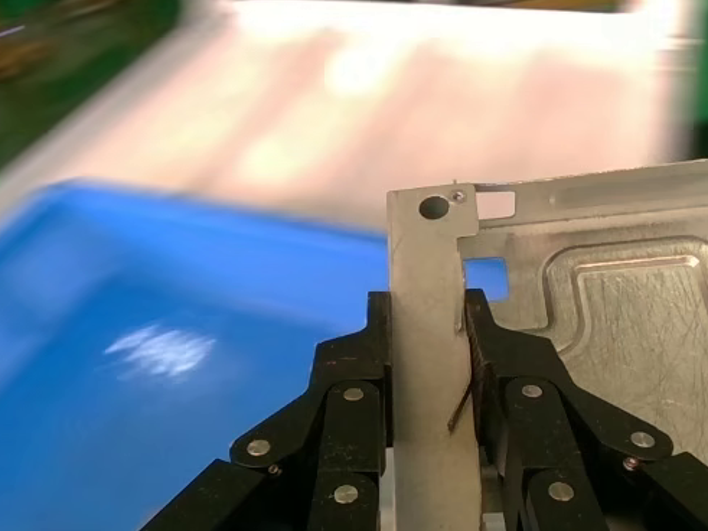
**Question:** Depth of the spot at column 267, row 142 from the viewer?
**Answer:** 527 millimeters

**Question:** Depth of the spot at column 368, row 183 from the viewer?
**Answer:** 455 millimeters

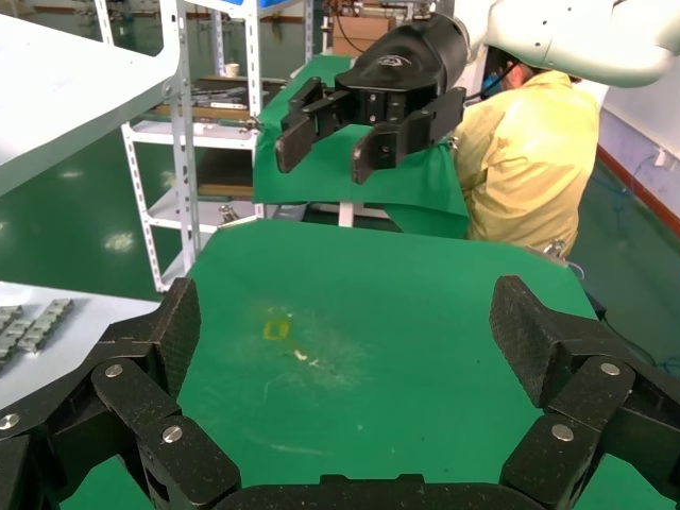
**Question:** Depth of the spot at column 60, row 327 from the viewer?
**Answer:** 665 millimeters

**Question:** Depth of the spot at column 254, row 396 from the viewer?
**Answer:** 480 millimeters

